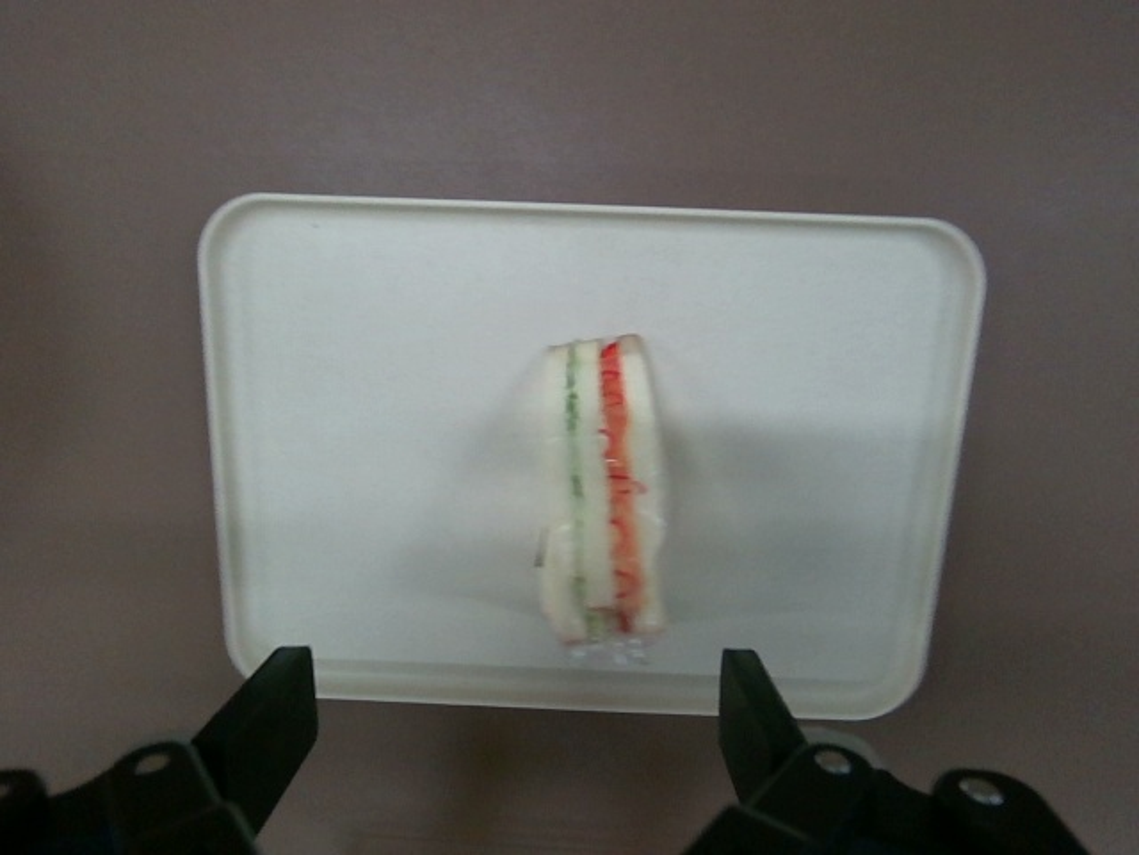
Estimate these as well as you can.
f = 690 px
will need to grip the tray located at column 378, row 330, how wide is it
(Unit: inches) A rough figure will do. Roughly 11 inches.
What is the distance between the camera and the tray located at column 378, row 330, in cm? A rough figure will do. 35 centimeters, roughly.
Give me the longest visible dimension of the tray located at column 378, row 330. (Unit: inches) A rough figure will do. 15 inches.
